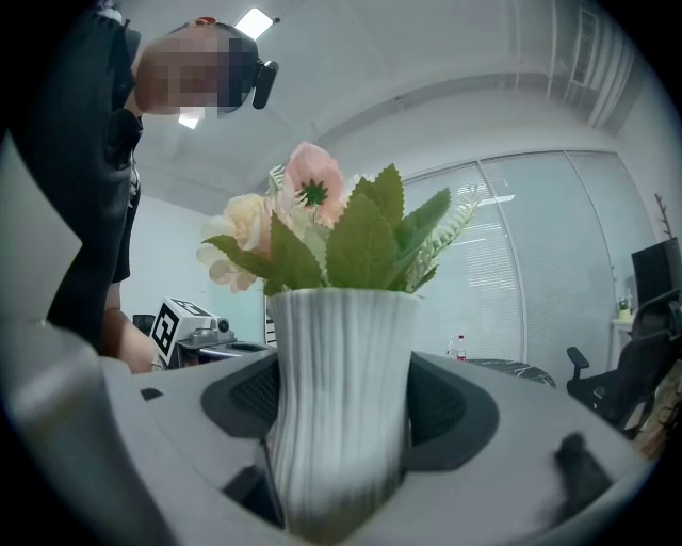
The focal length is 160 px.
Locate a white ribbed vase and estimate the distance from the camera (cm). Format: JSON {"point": [341, 395], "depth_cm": 6}
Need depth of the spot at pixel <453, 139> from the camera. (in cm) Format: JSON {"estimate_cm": 122}
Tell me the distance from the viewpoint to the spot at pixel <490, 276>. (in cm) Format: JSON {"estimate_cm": 100}
